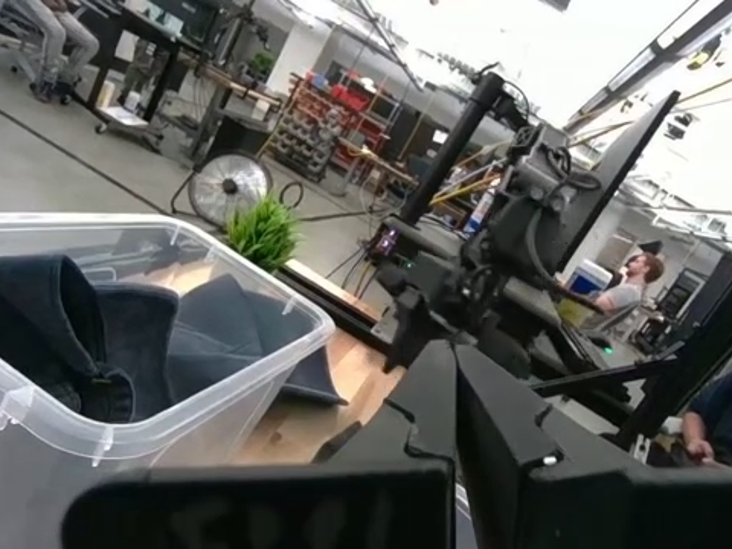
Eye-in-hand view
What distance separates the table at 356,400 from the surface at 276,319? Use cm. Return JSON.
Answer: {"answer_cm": 16.5}
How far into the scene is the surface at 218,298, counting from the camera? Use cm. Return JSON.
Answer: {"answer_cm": 45.1}
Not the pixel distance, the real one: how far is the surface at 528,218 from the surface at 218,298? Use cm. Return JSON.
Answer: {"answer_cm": 29.6}
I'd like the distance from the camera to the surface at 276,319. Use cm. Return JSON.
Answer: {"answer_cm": 44.1}
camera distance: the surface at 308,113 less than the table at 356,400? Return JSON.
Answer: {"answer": false}
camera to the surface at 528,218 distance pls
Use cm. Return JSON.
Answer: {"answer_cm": 46.4}
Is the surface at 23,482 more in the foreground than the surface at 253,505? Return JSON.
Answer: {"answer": false}
